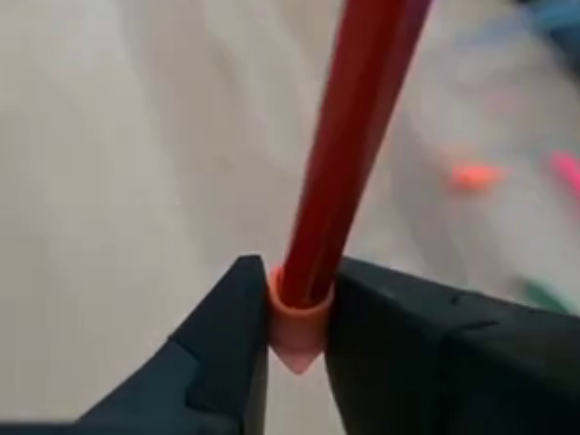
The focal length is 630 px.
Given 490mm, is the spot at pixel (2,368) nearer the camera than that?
Yes.
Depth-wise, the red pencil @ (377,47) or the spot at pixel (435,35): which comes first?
red pencil @ (377,47)
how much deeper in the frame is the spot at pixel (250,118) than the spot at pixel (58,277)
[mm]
52
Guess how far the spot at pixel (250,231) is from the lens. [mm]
312
